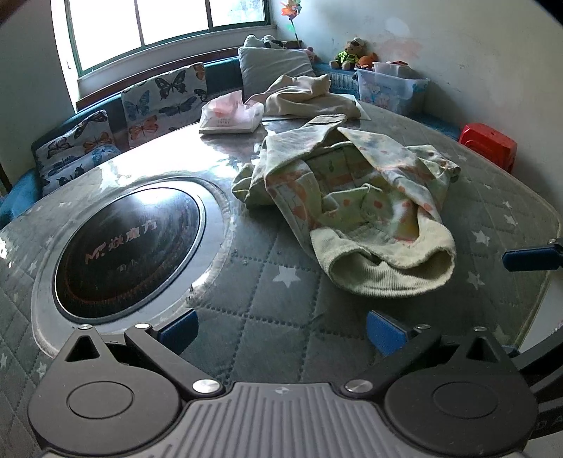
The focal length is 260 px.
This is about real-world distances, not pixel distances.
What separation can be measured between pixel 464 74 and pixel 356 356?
5.588 ft

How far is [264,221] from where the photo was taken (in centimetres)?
28.6

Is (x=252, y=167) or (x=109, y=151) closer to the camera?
(x=252, y=167)

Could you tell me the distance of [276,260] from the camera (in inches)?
9.67

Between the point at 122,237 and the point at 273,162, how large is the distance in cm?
21.7

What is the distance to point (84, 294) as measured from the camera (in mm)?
235

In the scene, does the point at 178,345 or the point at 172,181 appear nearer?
the point at 178,345

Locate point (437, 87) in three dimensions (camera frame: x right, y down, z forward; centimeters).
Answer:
(98.0, -101.8, 121.3)

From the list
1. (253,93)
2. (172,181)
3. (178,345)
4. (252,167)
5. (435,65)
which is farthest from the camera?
(253,93)

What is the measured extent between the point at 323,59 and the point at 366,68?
30.28 inches

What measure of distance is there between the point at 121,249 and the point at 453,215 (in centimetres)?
41.0

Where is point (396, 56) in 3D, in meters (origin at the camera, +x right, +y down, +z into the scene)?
(0.782, -1.324, 1.333)

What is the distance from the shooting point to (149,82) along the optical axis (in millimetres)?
1333

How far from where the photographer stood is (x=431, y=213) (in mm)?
206

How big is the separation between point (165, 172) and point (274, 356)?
356 mm

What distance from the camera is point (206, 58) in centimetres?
176.0

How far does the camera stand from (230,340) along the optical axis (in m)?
0.19

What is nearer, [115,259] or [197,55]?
[115,259]

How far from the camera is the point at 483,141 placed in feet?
2.99

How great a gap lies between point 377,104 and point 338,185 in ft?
4.89

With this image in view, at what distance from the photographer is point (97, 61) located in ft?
4.98

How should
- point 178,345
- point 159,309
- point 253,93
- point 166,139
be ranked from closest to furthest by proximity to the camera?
point 178,345
point 159,309
point 166,139
point 253,93

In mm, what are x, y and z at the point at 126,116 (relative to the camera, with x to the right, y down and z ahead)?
(-1054, -880, 1367)
